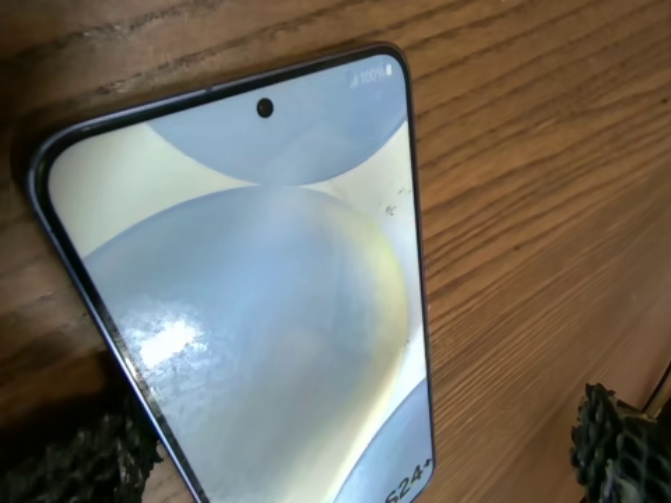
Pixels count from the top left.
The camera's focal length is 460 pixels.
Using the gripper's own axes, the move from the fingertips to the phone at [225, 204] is 2.6 centimetres to the left, 4.3 centimetres up and 0.8 centimetres forward.
